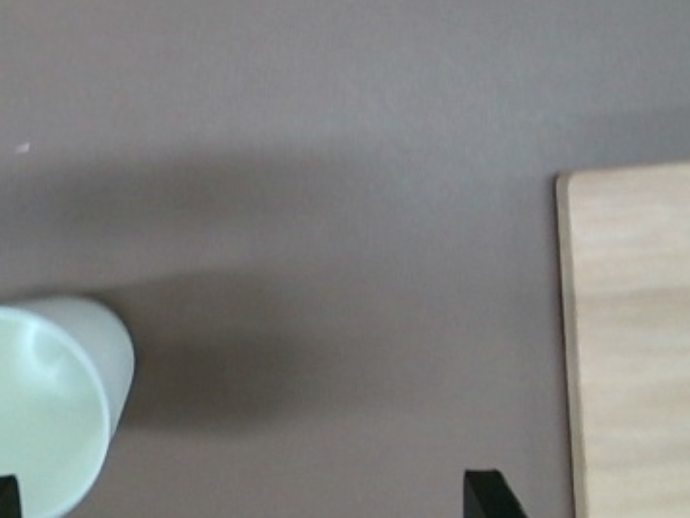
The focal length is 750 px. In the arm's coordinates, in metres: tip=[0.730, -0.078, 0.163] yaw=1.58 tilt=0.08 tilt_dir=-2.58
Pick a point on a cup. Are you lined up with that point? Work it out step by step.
Cup: at (12, 388)
Where the gripper would land: (279, 331)
Error right in the image ≈ -0.114 m
Error up in the image ≈ -0.022 m
Image right, in the arm's axes = (cos(yaw), sin(yaw)) = (cos(1.58), sin(1.58)) = (-0.009, 1.000)
Image up, in the arm's axes = (-sin(yaw), cos(yaw)) = (-1.000, -0.009)
Move = error right × image right + error up × image up = -0.114 × (-0.009, 1.000) + (-0.022) × (-1.000, -0.009) = (0.023, -0.114) m
New position = tip + move = (0.730, -0.078) + (0.023, -0.114) = (0.753, -0.192) m
Distance to move = √(0.023² + (-0.114)²) = 0.116 m
Lined up (within 0.02 m)? 0.116 ≥ 0.02, so no
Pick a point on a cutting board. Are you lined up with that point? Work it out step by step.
Cutting board: at (667, 243)
Where the gripper would land: (279, 331)
Error right in the image ≈ 0.159 m
Error up in the image ≈ 0.039 m
Image right, in the arm's axes = (cos(yaw), sin(yaw)) = (cos(1.58), sin(1.58)) = (-0.009, 1.000)
Image up, in the arm's axes = (-sin(yaw), cos(yaw)) = (-1.000, -0.009)
Move = error right × image right + error up × image up = 0.159 × (-0.009, 1.000) + 0.039 × (-1.000, -0.009) = (-0.040, 0.159) m
New position = tip + move = (0.730, -0.078) + (-0.040, 0.159) = (0.690, 0.081) m
Distance to move = √((-0.040)² + 0.159²) = 0.164 m
Lined up (within 0.02 m)? 0.164 ≥ 0.02, so no
